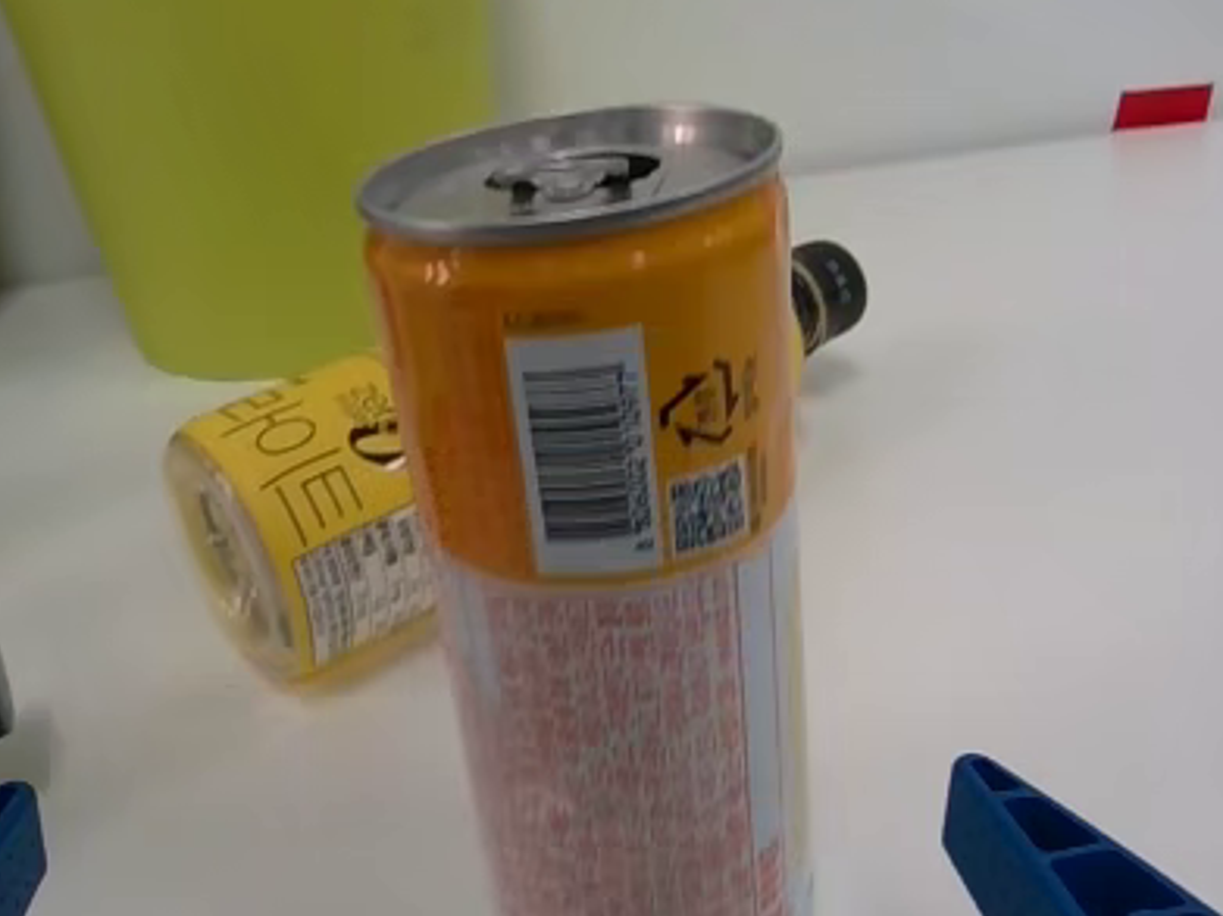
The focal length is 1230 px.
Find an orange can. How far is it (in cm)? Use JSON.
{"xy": [592, 373], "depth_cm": 13.4}
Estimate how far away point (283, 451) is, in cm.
26.2
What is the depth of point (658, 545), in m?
0.145
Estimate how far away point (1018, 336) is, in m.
0.404
